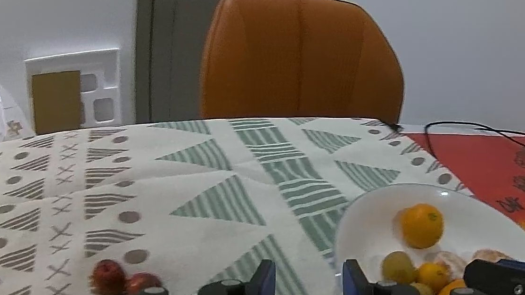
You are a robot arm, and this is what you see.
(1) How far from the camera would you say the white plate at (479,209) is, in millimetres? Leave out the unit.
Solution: 314
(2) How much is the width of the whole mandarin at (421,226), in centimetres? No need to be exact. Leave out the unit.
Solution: 4
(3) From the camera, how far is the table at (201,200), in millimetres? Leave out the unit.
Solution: 300
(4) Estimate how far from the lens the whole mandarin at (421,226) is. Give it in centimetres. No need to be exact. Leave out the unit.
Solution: 28
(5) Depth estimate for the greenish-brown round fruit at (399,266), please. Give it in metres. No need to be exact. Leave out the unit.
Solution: 0.25
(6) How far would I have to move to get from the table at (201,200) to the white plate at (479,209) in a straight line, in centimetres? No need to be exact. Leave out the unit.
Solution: 26
